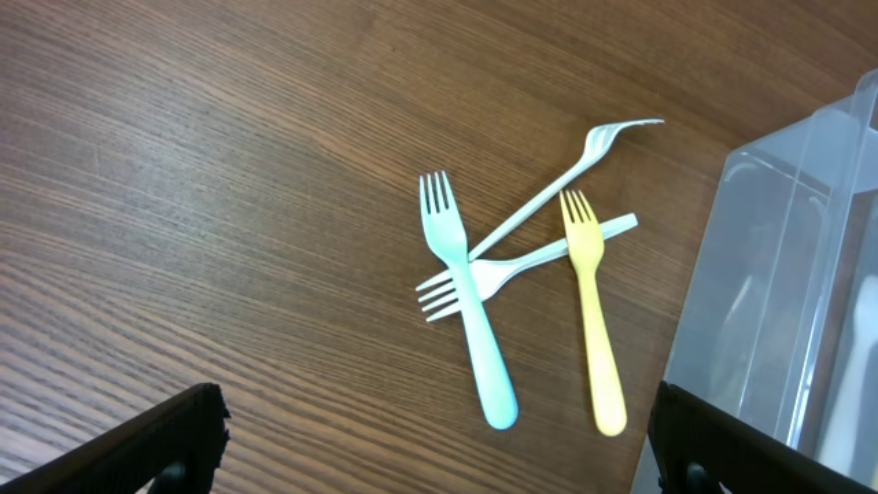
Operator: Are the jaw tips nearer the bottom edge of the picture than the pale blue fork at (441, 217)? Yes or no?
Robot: Yes.
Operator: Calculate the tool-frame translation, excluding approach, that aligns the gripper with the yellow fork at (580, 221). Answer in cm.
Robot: Right 9.3 centimetres, down 4.1 centimetres.
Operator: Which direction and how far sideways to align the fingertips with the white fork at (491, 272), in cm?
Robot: Right 3.2 centimetres.
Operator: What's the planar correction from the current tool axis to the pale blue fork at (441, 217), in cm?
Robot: Right 0.1 centimetres, down 3.1 centimetres.
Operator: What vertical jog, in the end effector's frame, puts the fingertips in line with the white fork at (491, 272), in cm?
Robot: Down 6.1 centimetres.
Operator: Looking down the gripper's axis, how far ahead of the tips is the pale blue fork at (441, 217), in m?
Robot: About 0.181 metres.
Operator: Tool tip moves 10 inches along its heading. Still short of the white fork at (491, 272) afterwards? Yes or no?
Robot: No.
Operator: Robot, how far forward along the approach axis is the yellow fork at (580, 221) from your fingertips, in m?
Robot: About 0.199 metres.
